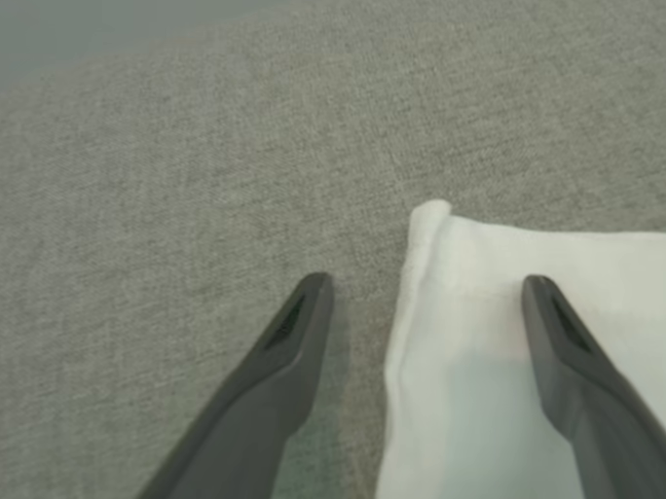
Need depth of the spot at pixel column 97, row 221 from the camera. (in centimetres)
Depth: 13.4 cm.
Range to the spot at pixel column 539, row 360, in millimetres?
The depth is 83 mm.
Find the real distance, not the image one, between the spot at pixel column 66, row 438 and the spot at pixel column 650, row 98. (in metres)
Best guess: 0.160 m.
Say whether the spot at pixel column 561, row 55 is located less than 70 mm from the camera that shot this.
No.
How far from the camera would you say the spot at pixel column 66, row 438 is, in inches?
Estimated at 4.4 in.
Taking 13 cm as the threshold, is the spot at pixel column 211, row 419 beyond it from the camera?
No.
